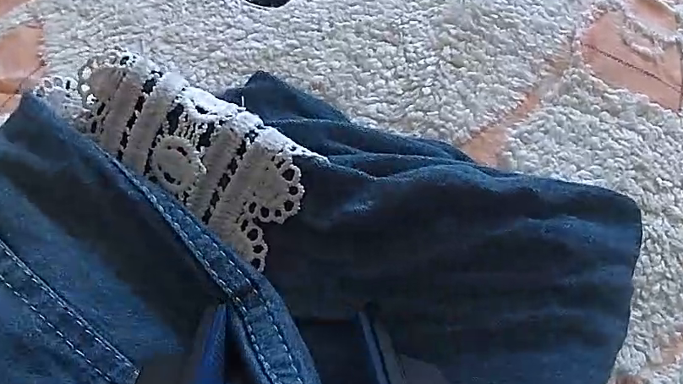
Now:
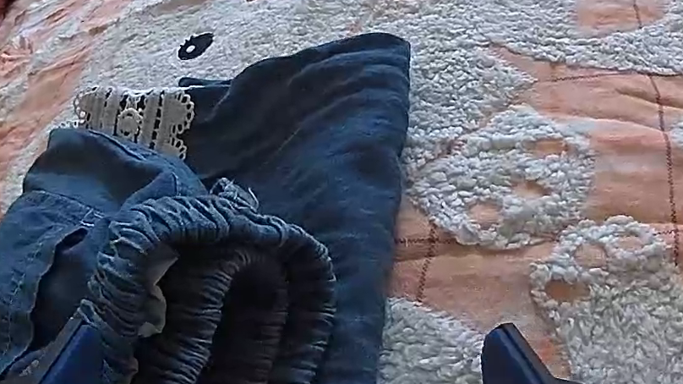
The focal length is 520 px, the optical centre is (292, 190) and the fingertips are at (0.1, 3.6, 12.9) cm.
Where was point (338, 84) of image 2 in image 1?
[556, 277]
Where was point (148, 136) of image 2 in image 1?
[204, 198]
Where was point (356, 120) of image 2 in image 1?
[569, 361]
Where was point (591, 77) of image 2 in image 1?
out of view
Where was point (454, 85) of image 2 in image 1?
[648, 276]
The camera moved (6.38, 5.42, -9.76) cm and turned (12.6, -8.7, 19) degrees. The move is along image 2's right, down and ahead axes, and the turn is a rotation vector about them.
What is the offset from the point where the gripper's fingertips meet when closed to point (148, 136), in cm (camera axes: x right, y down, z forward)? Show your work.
Match in image 1: (204, 198)
Lens distortion: small
Corrected for the turn = (204, 198) rotated by (-12.6, 8.7, -19) degrees = (308, 328)
Disparity in y = 328 − 136 = 192 px
Pixels from centre = 328 − 190 = 138 px
Depth = (focal length × move down − pixels from centre × move ahead) / disparity = (520 × 5.42 − 138 × (-9.76)) / 192 = (2818.4 − (-1346.88)) / 192 = 4165.28 / 192 = 21.7 cm
Right of the camera ≈ -6.2 cm
Down from the camera ≈ -2.3 cm
Offset = (right, down, depth) − fingertips = (-6.2, -2.3, 21.7) − (0.1, 3.6, 12.9) = (-6.3, -5.9, 8.8) cm
Is that point where the fingertips would close? no
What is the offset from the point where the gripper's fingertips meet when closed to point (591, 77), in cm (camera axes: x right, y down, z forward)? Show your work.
Match in image 1: out of view, so can't triangulate
Estimated depth ≈ 17.2 cm
Right of the camera ≈ 11.4 cm
Down from the camera ≈ -4.3 cm
Offset = (right, down, depth) − fingertips = (11.4, -4.3, 17.2) − (0.1, 3.6, 12.9) = (11.3, -7.9, 4.3) cm
Is that point where the fingertips would close? no
